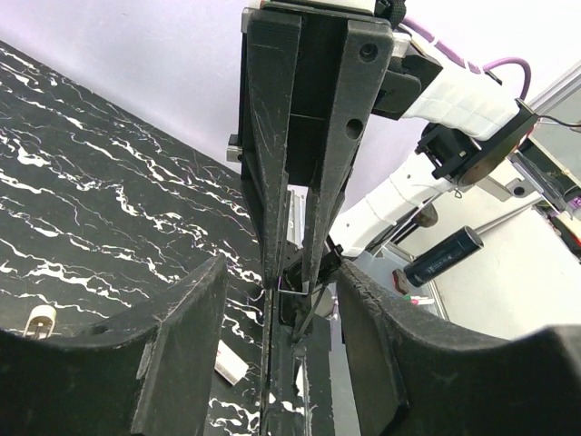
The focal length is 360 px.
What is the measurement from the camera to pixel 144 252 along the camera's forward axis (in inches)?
20.84

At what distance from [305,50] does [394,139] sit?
68.7cm

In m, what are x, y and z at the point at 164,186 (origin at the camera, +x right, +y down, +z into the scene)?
(-0.215, -0.061, 0.644)

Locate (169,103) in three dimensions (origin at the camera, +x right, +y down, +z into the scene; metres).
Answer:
(-0.240, -0.245, 0.743)

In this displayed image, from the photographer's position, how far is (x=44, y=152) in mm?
534

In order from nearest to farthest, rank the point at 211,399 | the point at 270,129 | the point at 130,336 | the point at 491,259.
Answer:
the point at 130,336 < the point at 270,129 < the point at 211,399 < the point at 491,259

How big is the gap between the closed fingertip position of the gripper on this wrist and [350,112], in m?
0.08

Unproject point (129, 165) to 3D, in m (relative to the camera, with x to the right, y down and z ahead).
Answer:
(-0.270, -0.095, 0.621)

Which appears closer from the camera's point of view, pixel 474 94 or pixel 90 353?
pixel 90 353

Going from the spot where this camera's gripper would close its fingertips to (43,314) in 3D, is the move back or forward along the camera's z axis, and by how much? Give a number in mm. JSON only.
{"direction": "forward", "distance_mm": 184}

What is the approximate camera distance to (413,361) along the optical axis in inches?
2.21

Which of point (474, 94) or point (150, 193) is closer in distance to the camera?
point (474, 94)

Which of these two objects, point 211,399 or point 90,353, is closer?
point 90,353

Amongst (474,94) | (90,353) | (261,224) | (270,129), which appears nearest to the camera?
(90,353)

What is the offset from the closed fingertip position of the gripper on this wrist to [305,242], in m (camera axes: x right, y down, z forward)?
(0.012, -0.008, 0.025)

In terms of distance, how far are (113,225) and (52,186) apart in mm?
99

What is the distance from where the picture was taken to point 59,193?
50.4 cm

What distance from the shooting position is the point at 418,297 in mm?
945

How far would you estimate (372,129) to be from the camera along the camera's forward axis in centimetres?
78.6

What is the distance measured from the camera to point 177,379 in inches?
3.25

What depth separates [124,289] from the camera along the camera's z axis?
1.557 feet

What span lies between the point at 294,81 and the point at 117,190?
1.586 ft

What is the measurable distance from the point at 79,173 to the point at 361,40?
529 millimetres

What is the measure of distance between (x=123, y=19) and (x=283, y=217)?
0.66 metres

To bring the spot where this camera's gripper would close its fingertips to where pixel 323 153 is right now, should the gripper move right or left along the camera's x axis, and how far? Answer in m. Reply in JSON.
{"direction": "right", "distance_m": 0.021}

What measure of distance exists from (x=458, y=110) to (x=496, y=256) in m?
1.68

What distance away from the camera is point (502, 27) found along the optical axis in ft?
2.19
